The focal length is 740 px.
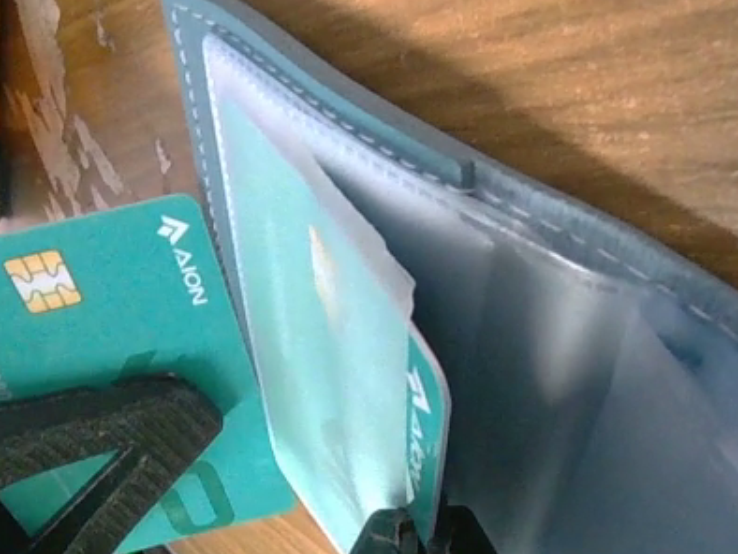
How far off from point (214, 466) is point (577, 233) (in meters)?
0.114

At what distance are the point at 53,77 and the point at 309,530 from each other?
5.08 inches

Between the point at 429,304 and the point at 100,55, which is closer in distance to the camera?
the point at 429,304

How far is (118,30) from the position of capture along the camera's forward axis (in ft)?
0.455

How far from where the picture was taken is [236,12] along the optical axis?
0.092m

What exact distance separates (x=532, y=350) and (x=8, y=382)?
0.325 feet

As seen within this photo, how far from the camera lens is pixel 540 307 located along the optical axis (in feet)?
0.207

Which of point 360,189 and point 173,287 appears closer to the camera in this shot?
point 360,189

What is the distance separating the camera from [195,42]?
9.9 cm

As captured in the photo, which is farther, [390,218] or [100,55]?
[100,55]

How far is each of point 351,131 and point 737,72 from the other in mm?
38

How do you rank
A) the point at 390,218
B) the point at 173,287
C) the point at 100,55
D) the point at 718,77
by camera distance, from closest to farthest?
1. the point at 718,77
2. the point at 390,218
3. the point at 173,287
4. the point at 100,55

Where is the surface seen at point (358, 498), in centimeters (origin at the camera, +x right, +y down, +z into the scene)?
(-0.1, 3.4, 11.1)

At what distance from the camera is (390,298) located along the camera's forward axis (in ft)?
0.237

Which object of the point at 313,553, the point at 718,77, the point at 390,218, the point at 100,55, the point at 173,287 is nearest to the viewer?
the point at 718,77

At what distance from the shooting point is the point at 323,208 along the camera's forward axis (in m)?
0.080

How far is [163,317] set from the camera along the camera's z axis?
0.129m

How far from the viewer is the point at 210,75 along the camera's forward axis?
3.86 inches

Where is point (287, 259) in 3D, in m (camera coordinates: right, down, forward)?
(-0.011, -0.002, 0.099)

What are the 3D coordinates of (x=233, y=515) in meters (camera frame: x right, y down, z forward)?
(-0.030, 0.053, 0.163)

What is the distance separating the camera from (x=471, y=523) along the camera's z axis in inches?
3.32

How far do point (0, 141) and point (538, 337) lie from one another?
277 millimetres

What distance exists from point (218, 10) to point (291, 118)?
0.82 inches
